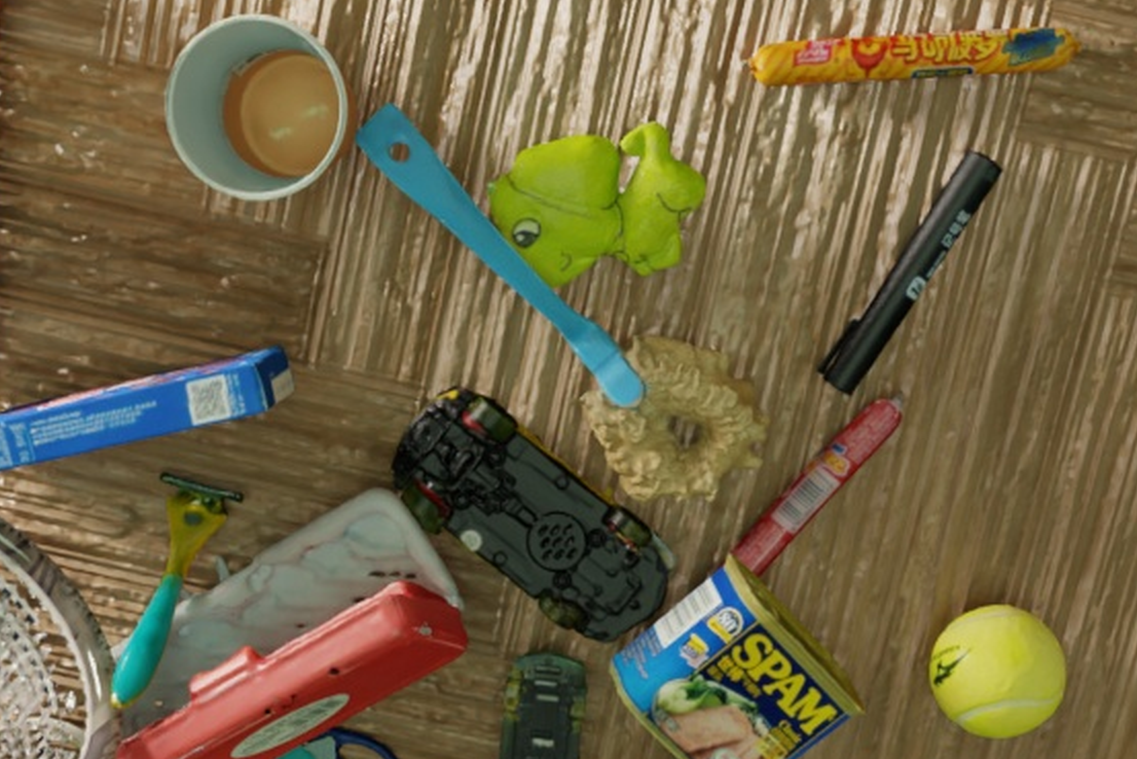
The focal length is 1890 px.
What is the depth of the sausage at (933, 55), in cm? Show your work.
Opposite edges: (748, 64), (1078, 47)
Real size across the line of sight ≈ 15.8 cm
Size in pixels = √((1078 - 748)² + (64 - 47)²) = 330 px
Distance = focal length · real size / size in pixels = 1890 · 15.8 / 330 = 90.5 cm
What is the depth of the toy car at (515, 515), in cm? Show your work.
Opposite edges: (409, 423), (652, 619)
Real size across the line of sight ≈ 15.5 cm
Size in pixels = √((652 - 409)² + (619 - 423)²) = 312 px
Distance = focal length · real size / size in pixels = 1890 · 15.5 / 312 = 93.9 cm
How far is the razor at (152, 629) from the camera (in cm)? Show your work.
Opposite edges: (188, 478), (124, 709)
Real size across the line of sight ≈ 11.8 cm
Size in pixels = √((188 - 124)² + (709 - 478)²) = 240 px
Distance = focal length · real size / size in pixels = 1890 · 11.8 / 240 = 92.9 cm
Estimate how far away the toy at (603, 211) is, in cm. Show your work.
Opposite edges: (493, 222), (706, 183)
Real size across the line of sight ≈ 10.5 cm
Size in pixels = √((706 - 493)² + (222 - 183)²) = 217 px
Distance = focal length · real size / size in pixels = 1890 · 10.5 / 217 = 91.5 cm
